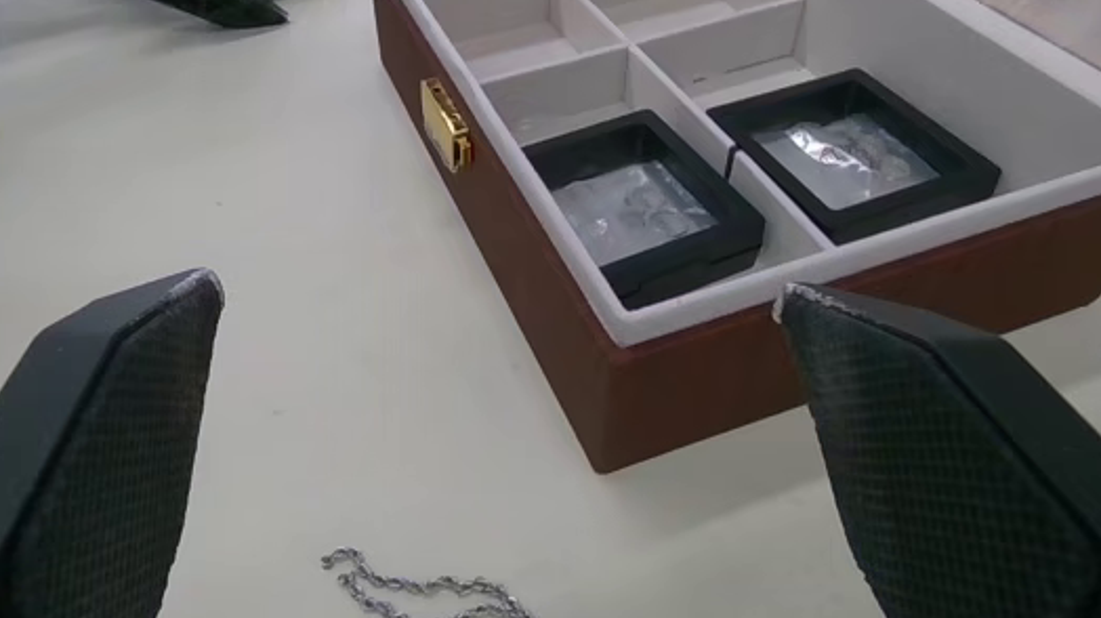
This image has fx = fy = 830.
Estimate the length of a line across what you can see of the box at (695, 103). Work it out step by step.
True size ≈ 19.6 cm
Edge pixels: (450, 192), (982, 1)
Apparent size = √((982 - 450)² + (192 - 1)²) = 565 px
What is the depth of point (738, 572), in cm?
20.1
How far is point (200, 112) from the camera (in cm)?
35.9
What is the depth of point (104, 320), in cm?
7.7
